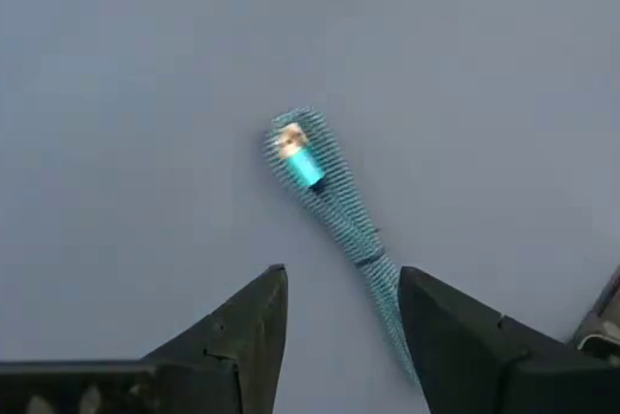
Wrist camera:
The along-axis distance from the fingertips to the blue-tongued plug at pixel (x=295, y=153) works out to 3.3 inches.
The side offset from the fingertips to the blue-tongued plug at pixel (x=295, y=153) works out to 0.7 inches left.
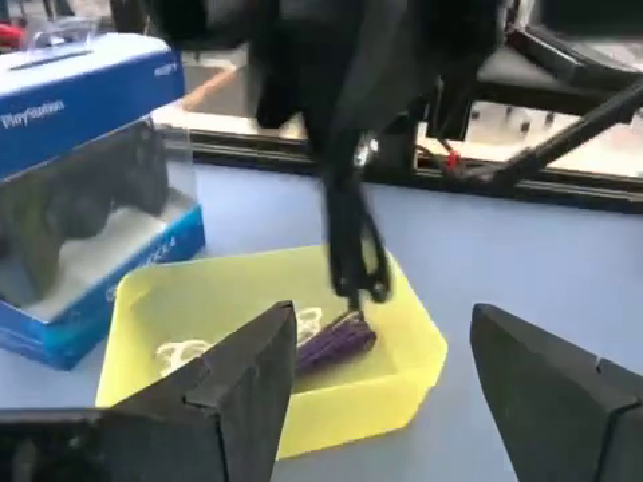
The along-axis distance from the fingertips to the shallow yellow bin at pixel (x=189, y=300) works out to 8.3 inches.
The side offset from the fingertips to the shallow yellow bin at pixel (x=189, y=300) works out to 5.3 inches left.
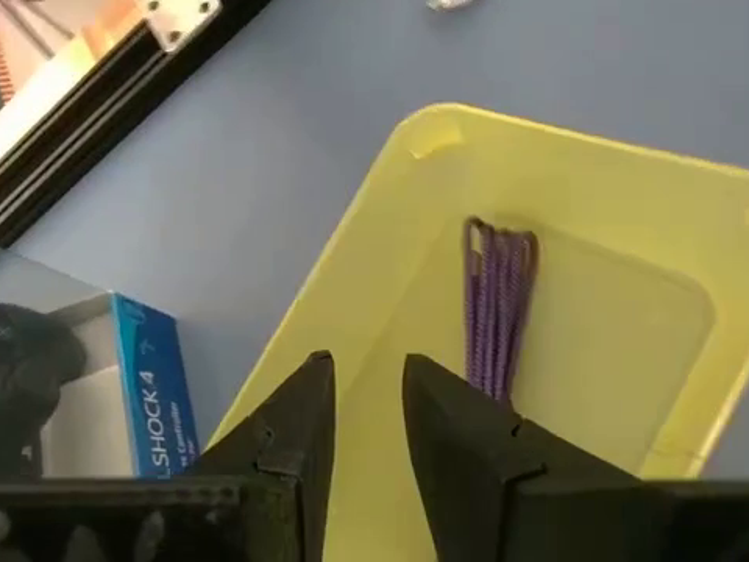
The along-axis distance from the fingertips to the shallow yellow bin at pixel (x=671, y=336) works out to 2.1 inches.
The side offset from the fingertips to the shallow yellow bin at pixel (x=671, y=336) works out to 4.1 inches right.
